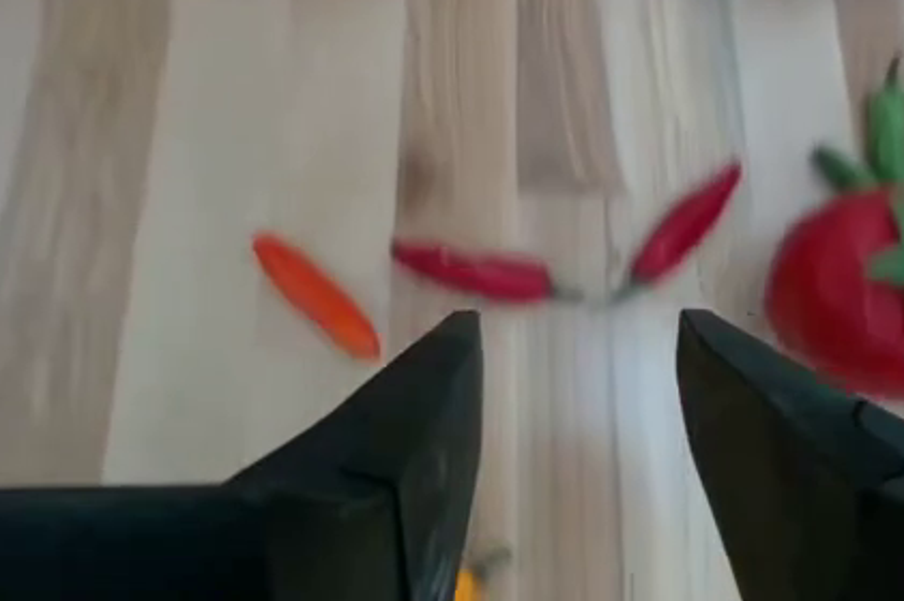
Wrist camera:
### Would you say the claw sits to the left of the red tomato @ (x=881, y=292)? Format: JSON
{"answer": true}

### Direction to move the orange chilli so it's aligned with the gripper (right/left, image frame)? Format: JSON
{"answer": "right"}

